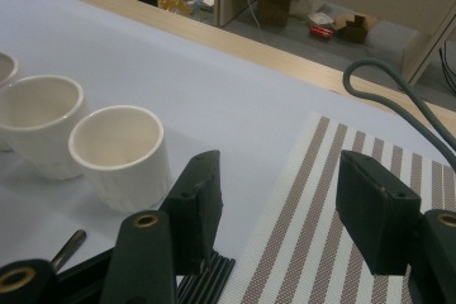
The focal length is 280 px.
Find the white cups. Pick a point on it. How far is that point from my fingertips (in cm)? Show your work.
Where the fingertips would meet: pixel (276, 168), depth ≈ 11.2 cm
White cups: pixel (118, 155), depth ≈ 24.0 cm
Forward = object depth - fingertip depth = 24.0 - 11.2 = 12.8 cm
Right of the fingertips ≈ -12.8 cm
Down from the fingertips ≈ -0.4 cm
Distance = sqrt(forward^2 + right^2 + down^2) = sqrt(12.8^2 + (-12.8)^2 + (-0.4)^2) = 18.1 cm
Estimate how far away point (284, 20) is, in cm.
185.1
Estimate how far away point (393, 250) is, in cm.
7.3
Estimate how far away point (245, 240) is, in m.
0.229
